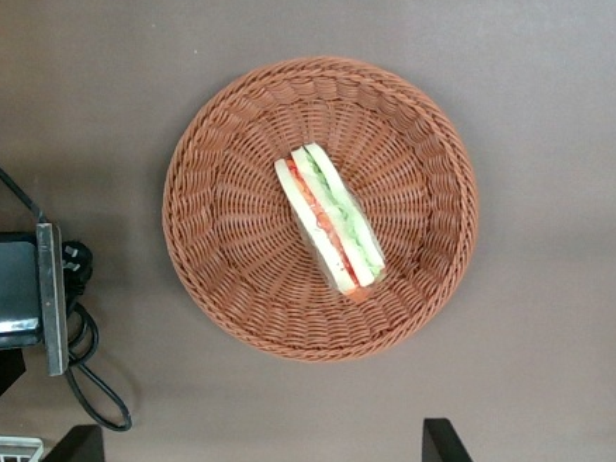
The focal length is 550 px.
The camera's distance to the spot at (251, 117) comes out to 51.9 centimeters.
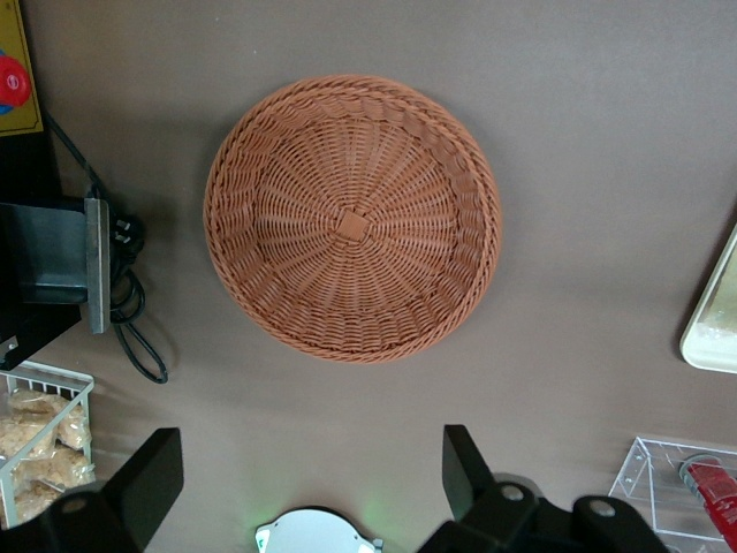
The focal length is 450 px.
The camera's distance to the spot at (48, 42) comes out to 44.1 centimeters.
